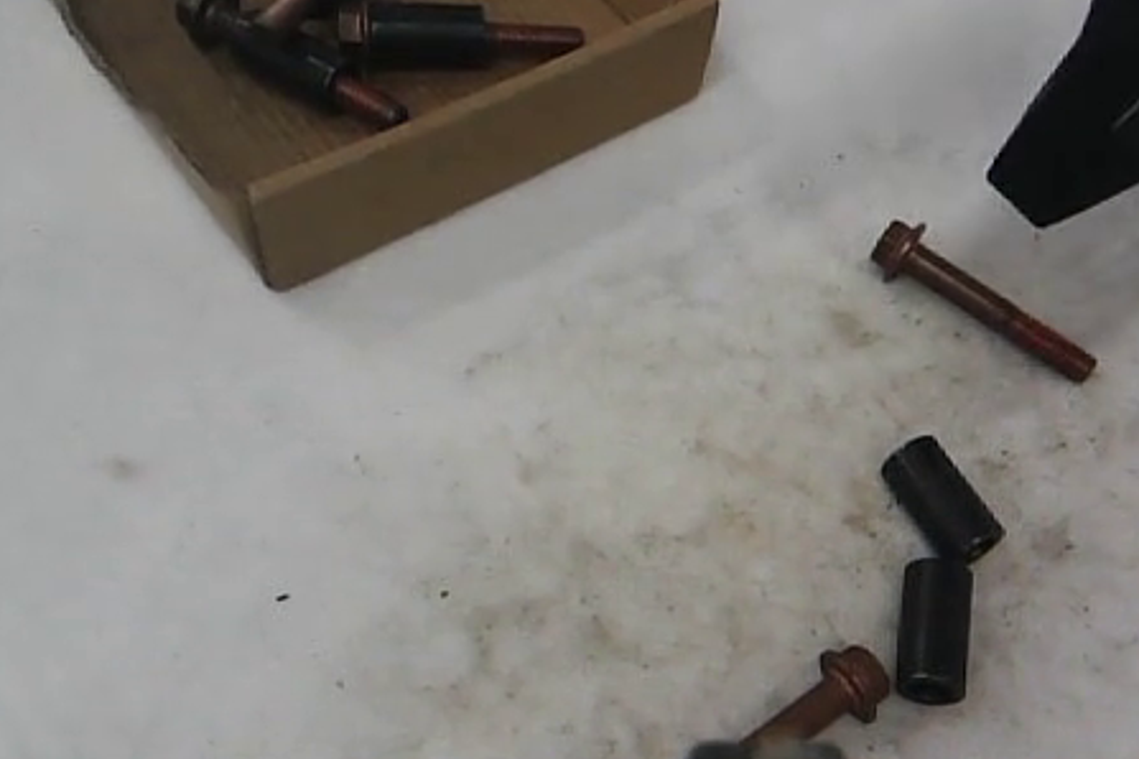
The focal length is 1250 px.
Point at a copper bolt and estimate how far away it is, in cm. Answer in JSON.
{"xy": [900, 255], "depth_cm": 37.3}
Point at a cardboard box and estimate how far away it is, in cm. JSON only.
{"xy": [307, 187], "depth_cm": 32.2}
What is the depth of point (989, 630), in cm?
33.1
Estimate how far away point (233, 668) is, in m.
0.296
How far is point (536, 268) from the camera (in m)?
0.366
